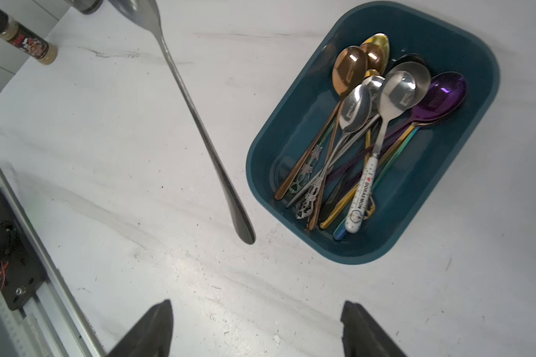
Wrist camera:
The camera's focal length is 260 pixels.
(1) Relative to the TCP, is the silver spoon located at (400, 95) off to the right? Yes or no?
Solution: yes
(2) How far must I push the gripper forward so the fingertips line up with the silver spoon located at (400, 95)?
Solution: 0.227 m
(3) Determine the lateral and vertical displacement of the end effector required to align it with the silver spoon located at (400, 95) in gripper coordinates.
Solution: right by 0.157 m, up by 0.031 m
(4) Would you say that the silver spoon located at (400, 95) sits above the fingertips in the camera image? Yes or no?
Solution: yes
